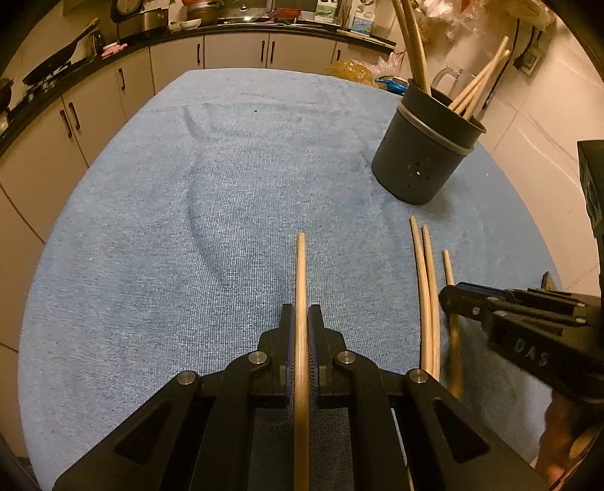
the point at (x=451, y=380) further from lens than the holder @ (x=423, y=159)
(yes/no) No
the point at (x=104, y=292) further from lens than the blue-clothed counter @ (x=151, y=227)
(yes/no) No
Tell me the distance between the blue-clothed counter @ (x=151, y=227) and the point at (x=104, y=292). 5.9 centimetres
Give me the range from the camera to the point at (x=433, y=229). 19.0 centimetres
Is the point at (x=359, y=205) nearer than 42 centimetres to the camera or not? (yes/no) Yes
